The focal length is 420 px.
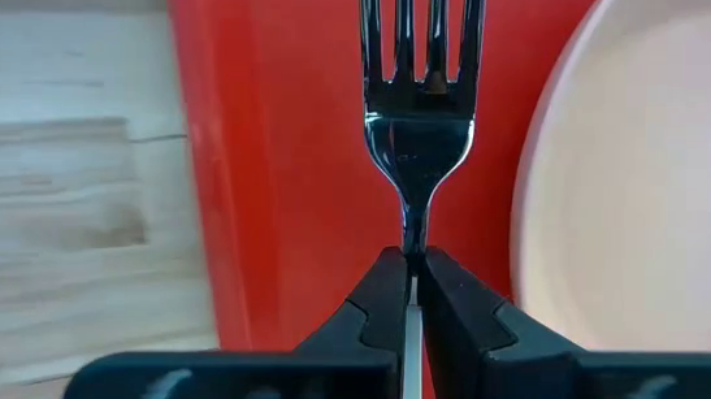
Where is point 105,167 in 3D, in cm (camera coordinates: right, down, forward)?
(-8.4, -1.1, 14.5)

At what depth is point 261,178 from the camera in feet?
0.490

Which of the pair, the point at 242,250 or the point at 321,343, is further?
the point at 242,250

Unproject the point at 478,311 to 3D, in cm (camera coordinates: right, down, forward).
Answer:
(2.1, 1.9, 7.0)

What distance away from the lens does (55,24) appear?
133 millimetres

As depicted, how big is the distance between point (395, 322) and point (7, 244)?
14.6cm

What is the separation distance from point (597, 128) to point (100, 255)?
19.5 cm

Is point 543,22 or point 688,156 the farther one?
point 688,156

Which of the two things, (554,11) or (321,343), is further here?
(554,11)

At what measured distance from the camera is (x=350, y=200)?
160 mm

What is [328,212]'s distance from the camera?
6.27 inches

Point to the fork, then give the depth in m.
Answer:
(416, 100), 0.093 m

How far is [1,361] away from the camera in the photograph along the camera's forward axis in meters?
0.153

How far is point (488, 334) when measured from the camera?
62 millimetres

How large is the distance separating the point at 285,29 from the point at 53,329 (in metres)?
0.133

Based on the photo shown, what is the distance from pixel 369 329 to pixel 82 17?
0.444 ft

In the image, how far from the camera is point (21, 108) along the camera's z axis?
13.7cm

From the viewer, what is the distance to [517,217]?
5.32 inches
